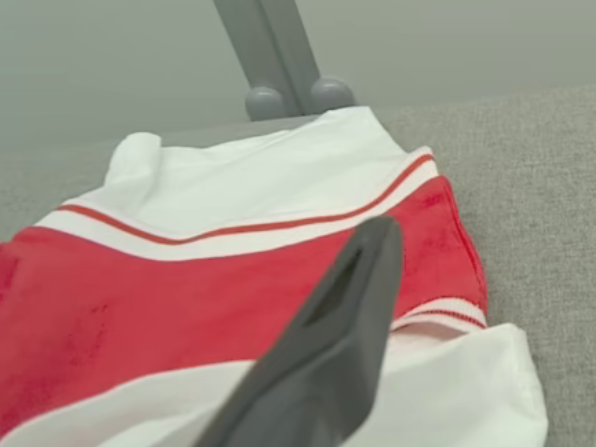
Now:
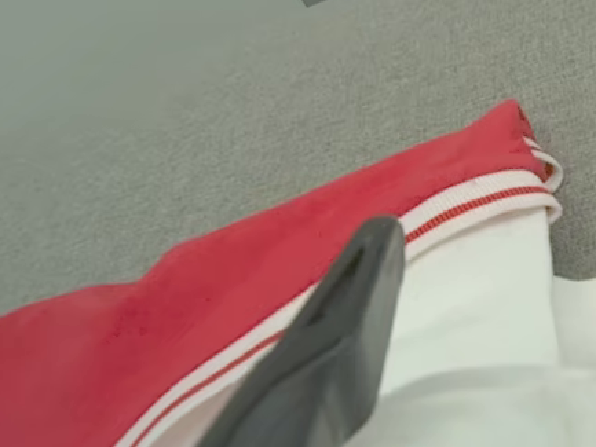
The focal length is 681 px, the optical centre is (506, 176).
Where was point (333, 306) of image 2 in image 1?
on the gripper
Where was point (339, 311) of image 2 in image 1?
on the gripper
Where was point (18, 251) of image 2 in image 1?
out of view
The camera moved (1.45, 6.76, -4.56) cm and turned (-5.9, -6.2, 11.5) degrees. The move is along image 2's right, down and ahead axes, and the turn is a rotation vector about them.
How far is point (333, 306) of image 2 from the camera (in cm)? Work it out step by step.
In image 1: it moves with the camera, so can't triangulate
Estimated depth ≈ 8.9 cm
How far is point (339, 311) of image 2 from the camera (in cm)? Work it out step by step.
In image 1: it moves with the camera, so can't triangulate
Estimated depth ≈ 8.8 cm
